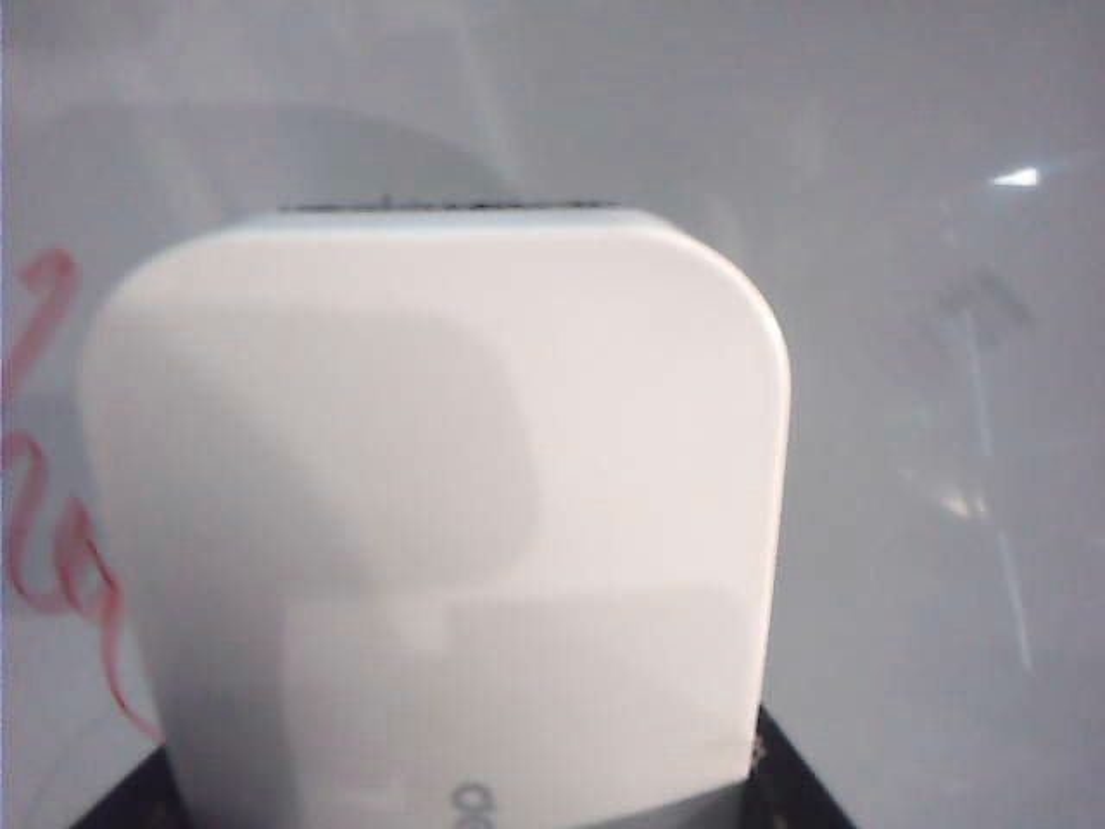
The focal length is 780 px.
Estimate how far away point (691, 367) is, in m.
0.076
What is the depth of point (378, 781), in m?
0.088
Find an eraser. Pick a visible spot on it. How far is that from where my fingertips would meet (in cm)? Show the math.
Where the fingertips would meet: pixel (489, 717), depth: about 9.6 cm
Eraser: pixel (451, 501), depth: about 7.8 cm
Ahead = object depth - fingertip depth = 7.8 - 9.6 = -1.8 cm
Right of the fingertips: about -0.2 cm
Down from the fingertips: about -2.8 cm
Straight-line distance = sqrt(ahead^2 + right^2 + down^2) = sqrt((-1.8)^2 + (-0.2)^2 + (-2.8)^2) = 3.3 cm
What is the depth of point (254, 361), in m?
0.073
